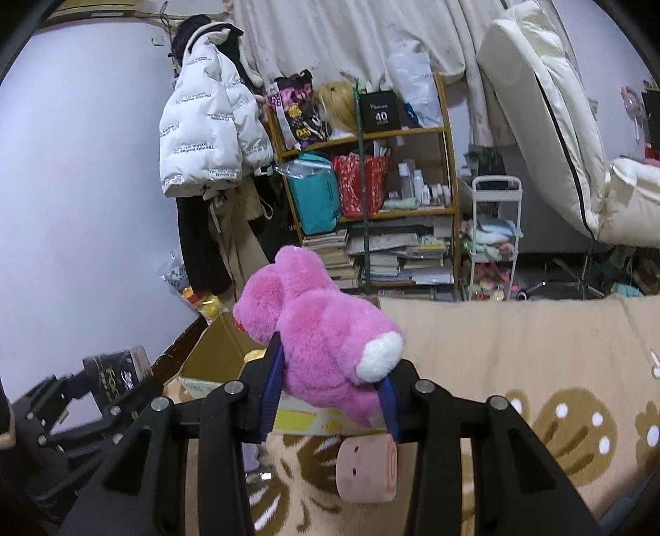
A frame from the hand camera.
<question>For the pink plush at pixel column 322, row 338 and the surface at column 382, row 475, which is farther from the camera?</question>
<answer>surface at column 382, row 475</answer>
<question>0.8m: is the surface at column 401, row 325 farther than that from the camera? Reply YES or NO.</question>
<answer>NO</answer>
